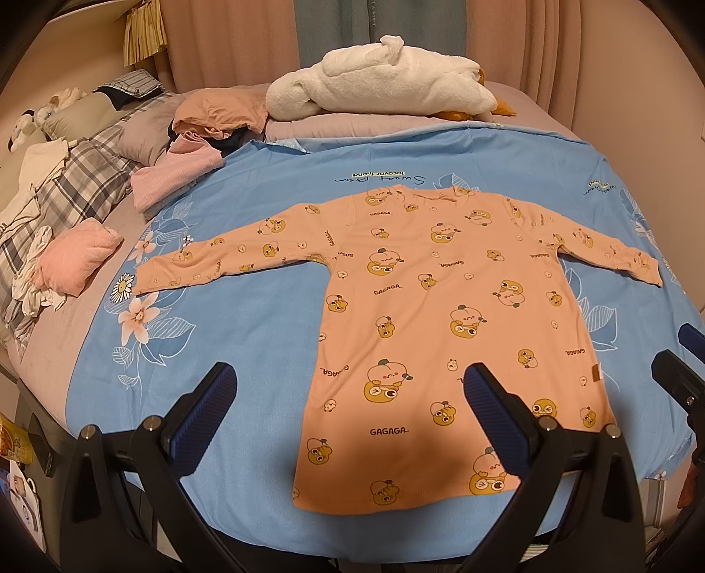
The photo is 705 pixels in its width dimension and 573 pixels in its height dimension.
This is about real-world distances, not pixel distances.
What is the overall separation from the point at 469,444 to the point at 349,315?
0.617 ft

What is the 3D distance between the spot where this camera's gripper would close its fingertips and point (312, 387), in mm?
142

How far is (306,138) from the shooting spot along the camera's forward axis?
1.908 feet

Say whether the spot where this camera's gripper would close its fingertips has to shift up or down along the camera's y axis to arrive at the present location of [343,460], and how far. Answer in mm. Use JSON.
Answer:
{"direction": "down", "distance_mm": 117}

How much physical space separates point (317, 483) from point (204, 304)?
27.0 cm

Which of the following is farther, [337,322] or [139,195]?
[139,195]

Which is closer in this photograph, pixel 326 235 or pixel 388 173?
pixel 326 235

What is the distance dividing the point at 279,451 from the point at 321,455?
1.58 inches

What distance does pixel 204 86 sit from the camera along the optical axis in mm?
1032

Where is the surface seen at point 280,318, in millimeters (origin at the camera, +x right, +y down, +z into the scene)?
(-86, 35, 311)

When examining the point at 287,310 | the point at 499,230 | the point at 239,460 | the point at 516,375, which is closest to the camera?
the point at 239,460

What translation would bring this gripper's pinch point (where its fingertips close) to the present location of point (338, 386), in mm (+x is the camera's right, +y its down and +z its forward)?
(-14, 61, 122)

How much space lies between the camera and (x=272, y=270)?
0.363 meters

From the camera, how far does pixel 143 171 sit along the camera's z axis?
1.709ft

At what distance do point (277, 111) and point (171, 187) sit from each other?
0.340 meters

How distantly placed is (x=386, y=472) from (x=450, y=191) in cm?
45.6

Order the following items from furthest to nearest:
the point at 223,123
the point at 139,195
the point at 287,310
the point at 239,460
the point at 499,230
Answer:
the point at 223,123 > the point at 139,195 > the point at 499,230 > the point at 287,310 > the point at 239,460

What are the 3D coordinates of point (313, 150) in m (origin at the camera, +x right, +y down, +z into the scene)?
(-0.096, -0.327, 0.579)

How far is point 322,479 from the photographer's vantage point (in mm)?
193

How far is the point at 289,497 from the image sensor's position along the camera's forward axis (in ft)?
0.601

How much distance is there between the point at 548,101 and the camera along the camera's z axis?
90.5 cm

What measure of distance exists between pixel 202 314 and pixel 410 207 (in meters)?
0.355

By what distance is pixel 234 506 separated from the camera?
17.3 centimetres

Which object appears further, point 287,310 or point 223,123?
point 223,123

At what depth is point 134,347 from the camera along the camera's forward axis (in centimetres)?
28.8

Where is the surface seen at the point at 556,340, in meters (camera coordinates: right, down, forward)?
(0.246, 0.063, 0.257)

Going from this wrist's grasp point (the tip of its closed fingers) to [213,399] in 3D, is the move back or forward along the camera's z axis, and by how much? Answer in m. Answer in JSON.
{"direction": "back", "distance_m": 0.045}
